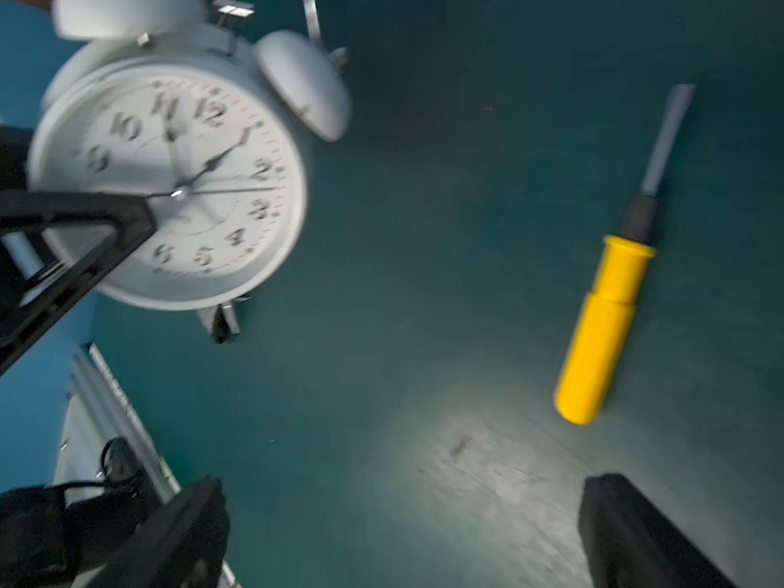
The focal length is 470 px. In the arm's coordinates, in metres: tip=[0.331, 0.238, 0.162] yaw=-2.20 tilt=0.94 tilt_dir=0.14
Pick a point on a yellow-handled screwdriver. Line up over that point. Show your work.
Yellow-handled screwdriver: at (606, 313)
Where the gripper would land: (642, 414)
Error right in the picture ~ -0.006 m
Error up in the picture ~ 0.041 m
Picture right, in the arm's axes = (cos(yaw), sin(yaw)) = (cos(-2.20), sin(-2.20)) = (-0.589, -0.808)
Picture up, in the arm's axes = (-sin(yaw), cos(yaw)) = (0.808, -0.589)
Move = error right * picture right + error up * picture up = -0.006 * (-0.589, -0.808) + 0.041 * (0.808, -0.589) = (0.037, -0.019) m
New position = tip + move = (0.331, 0.238) + (0.037, -0.019) = (0.368, 0.219) m
Length of the move = sqrt(0.037**2 + (-0.019)**2) = 0.042 m
Lined up before the move (within 0.02 m)? 0.042 >= 0.02, so no
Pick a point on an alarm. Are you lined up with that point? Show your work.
Alarm: at (174, 108)
Where the gripper would land: (642, 414)
Error right in the picture ~ -0.119 m
Error up in the picture ~ 0.115 m
Picture right, in the arm's axes = (cos(yaw), sin(yaw)) = (cos(-2.20), sin(-2.20)) = (-0.589, -0.808)
Picture up, in the arm's axes = (-sin(yaw), cos(yaw)) = (0.808, -0.589)
Move = error right * picture right + error up * picture up = -0.119 * (-0.589, -0.808) + 0.115 * (0.808, -0.589) = (0.163, 0.028) m
New position = tip + move = (0.331, 0.238) + (0.163, 0.028) = (0.494, 0.266) m
Length of the move = sqrt(0.163**2 + 0.028**2) = 0.165 m
Lined up (within 0.02 m)? 0.165 >= 0.02, so no
